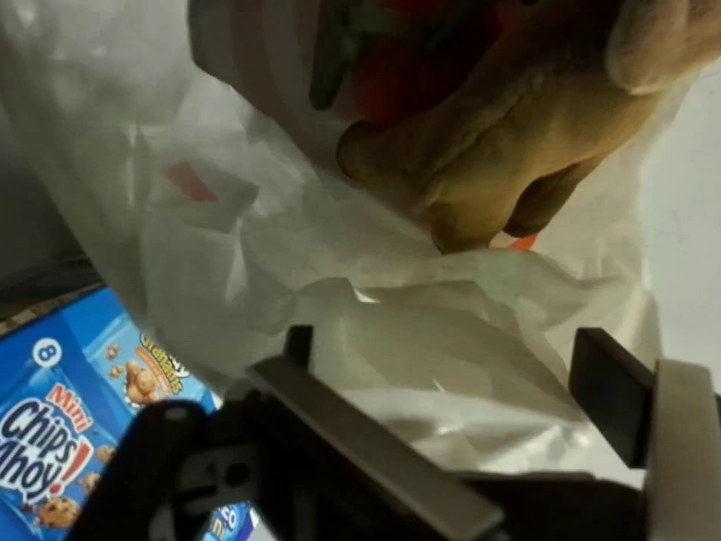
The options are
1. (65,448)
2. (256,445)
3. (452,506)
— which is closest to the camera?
(452,506)

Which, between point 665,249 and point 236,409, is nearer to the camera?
point 236,409

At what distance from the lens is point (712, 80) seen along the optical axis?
26.0 cm

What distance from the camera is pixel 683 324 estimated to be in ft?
1.00

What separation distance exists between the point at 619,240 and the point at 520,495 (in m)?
0.24

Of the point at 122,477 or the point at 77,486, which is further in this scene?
the point at 77,486

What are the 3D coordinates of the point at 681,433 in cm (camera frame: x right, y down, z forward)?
(5.7, 2.9, 10.0)

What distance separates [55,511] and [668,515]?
301 mm

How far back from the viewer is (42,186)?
441 mm

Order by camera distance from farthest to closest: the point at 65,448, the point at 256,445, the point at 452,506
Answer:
1. the point at 65,448
2. the point at 256,445
3. the point at 452,506

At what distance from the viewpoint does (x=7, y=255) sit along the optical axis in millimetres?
486

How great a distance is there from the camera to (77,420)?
29.7 cm

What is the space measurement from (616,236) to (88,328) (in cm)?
29.5

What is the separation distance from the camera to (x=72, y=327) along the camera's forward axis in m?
0.30

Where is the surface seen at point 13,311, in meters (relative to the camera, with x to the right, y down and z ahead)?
(-0.190, 0.022, 0.296)

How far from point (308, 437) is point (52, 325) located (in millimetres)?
252

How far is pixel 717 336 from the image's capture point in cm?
30.1

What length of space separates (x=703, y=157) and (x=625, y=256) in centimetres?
5.8

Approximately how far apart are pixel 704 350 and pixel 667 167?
0.340 ft

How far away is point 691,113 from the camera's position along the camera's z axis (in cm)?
26.8

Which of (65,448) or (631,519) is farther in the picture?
(65,448)

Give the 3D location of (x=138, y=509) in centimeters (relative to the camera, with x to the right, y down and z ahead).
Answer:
(-3.3, 3.6, 8.1)

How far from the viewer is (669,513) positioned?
3.01 inches
